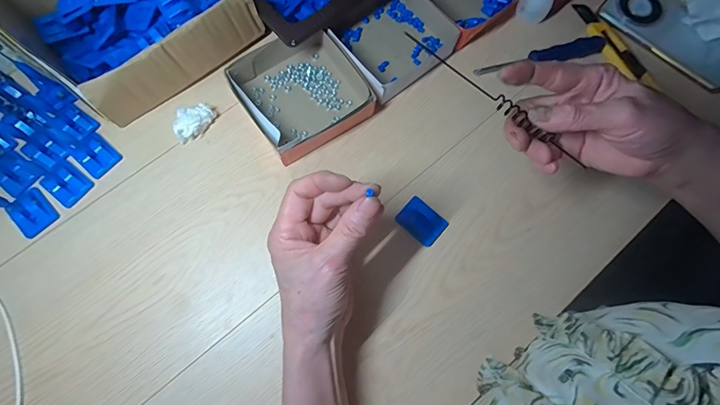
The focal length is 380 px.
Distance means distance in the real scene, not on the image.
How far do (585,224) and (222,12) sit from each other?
17.15 inches

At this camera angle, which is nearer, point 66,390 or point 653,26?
point 66,390

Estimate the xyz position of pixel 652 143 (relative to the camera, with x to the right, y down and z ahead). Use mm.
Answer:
(217, -44, 280)

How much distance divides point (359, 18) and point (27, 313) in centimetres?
46.5

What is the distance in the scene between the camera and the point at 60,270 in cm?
37.7

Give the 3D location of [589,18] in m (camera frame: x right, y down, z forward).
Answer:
(0.278, -0.224, 0.457)

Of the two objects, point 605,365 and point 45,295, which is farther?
point 45,295

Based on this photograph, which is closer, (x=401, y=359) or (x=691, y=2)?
(x=401, y=359)

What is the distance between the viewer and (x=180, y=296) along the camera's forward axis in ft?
1.203

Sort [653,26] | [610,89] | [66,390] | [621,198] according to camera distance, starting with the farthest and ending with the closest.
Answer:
[653,26] → [621,198] → [66,390] → [610,89]

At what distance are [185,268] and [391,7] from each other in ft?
1.246

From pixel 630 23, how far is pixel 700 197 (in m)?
0.251

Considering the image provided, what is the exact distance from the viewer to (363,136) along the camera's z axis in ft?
1.360

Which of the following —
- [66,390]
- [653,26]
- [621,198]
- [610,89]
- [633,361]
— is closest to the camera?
[633,361]

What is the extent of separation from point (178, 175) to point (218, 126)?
0.068m

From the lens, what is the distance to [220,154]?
407 millimetres

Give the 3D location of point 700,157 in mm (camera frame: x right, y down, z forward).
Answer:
(264, -35, 291)

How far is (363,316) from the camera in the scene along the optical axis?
364mm

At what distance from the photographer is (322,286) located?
280mm

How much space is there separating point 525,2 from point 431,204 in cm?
27.0

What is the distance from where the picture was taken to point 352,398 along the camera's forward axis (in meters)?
0.339

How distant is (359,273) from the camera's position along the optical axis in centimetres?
37.3

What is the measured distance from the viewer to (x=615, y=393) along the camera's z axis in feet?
0.786
